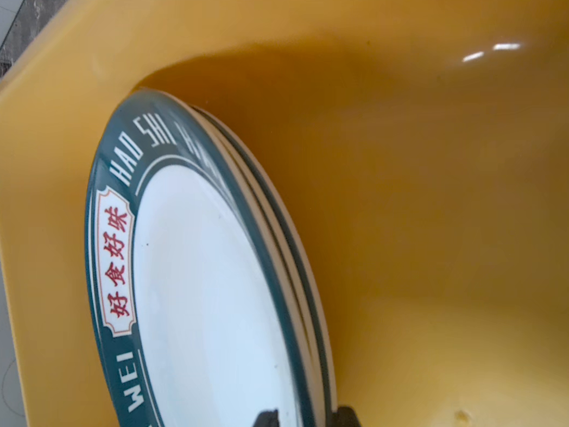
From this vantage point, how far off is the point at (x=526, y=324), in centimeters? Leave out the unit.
9.6
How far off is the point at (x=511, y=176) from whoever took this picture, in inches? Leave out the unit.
3.7
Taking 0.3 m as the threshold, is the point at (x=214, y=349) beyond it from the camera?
No.
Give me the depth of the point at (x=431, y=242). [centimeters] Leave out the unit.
11.2
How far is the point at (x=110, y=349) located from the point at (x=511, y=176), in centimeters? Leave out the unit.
23.1
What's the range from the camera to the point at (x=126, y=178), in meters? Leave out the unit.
0.175
